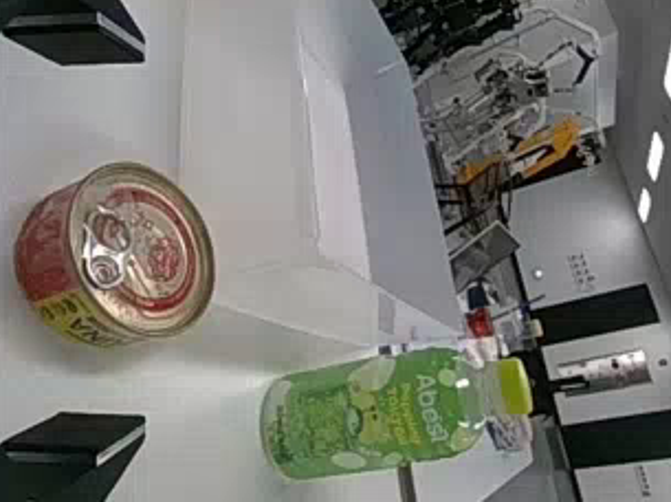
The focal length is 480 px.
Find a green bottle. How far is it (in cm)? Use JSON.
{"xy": [381, 412], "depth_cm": 25.9}
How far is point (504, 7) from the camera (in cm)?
284.5
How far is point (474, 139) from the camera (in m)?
4.821
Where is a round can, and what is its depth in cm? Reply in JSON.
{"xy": [115, 254], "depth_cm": 19.0}
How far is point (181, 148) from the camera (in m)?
0.288
